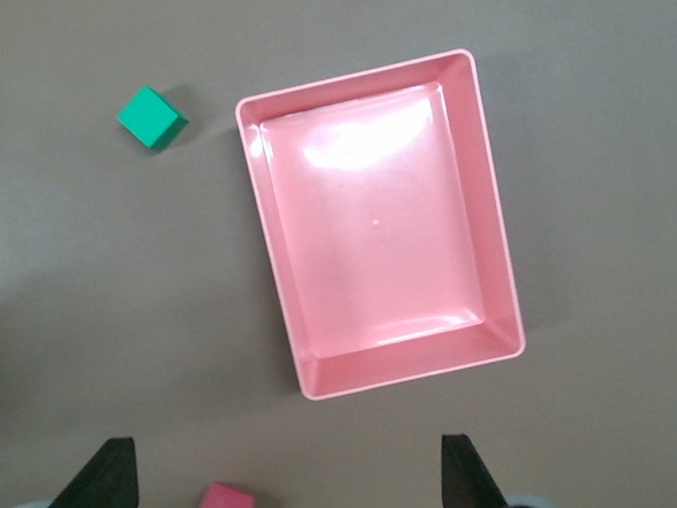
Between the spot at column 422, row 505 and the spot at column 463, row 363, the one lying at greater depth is the spot at column 422, row 505.
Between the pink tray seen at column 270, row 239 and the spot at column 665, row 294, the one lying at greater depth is the spot at column 665, row 294.
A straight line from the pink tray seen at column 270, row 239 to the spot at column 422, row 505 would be 418 mm long.
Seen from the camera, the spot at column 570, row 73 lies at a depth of 612 mm.
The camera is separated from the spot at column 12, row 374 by 645 mm.
